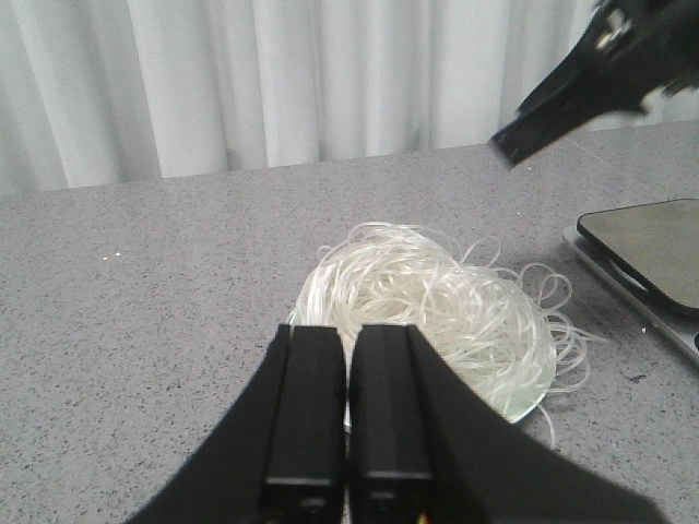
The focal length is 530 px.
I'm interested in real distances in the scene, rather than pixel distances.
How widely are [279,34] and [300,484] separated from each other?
612 millimetres

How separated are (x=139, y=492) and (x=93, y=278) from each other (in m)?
0.246

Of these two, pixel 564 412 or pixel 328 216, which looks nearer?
pixel 564 412

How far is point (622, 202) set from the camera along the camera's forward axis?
57.0 cm

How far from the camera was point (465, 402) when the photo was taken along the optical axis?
8.4 cm

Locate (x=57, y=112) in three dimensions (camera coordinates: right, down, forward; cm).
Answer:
(-33.5, -14.3, 61.8)

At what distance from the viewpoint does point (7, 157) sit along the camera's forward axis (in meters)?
0.667

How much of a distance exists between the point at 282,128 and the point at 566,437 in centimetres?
48.8

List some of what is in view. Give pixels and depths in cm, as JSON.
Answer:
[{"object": "vermicelli", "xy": [426, 307], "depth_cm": 31.8}]

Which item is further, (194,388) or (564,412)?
(194,388)

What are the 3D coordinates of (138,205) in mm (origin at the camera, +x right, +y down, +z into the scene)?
(-243, -37, 615)

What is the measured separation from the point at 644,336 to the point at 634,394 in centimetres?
6.1

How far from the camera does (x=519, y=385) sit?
1.054 ft

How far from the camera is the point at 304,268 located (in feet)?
1.603

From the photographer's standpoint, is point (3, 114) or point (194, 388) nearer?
point (194, 388)

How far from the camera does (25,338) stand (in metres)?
0.422

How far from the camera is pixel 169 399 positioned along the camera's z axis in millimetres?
360

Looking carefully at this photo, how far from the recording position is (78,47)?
60.0 cm
